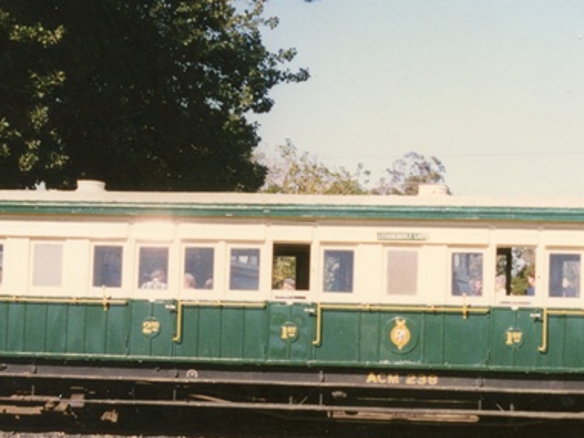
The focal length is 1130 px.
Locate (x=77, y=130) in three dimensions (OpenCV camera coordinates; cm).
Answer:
(-504, -207, 2707)

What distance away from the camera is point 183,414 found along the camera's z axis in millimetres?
18279

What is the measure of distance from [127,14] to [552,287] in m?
15.2

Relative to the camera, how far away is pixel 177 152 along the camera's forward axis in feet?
96.5

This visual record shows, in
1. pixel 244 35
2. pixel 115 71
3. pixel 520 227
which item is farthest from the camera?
pixel 244 35

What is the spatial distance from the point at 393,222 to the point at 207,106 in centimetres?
1474

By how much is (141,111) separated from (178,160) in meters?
1.81

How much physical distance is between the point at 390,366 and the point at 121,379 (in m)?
4.05

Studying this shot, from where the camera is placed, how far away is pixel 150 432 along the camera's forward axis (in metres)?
17.7

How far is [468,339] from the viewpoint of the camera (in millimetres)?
15995

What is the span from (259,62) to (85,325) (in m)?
16.3

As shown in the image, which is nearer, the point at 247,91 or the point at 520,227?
the point at 520,227

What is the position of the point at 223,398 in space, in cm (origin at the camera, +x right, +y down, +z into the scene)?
(-105, 275, 1728)

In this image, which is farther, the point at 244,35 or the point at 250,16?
the point at 250,16

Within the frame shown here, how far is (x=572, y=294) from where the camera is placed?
1581 cm

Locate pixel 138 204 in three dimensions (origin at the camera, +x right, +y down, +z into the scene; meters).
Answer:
(-2.28, -0.21, 17.06)

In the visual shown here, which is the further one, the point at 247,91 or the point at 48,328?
the point at 247,91

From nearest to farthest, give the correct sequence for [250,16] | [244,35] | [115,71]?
[115,71] → [244,35] → [250,16]

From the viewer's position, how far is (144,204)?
17.1 meters

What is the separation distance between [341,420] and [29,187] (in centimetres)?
1084

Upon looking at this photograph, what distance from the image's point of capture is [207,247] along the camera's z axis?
55.5 feet

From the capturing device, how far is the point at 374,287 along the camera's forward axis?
53.7 ft

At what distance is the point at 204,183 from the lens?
1206 inches
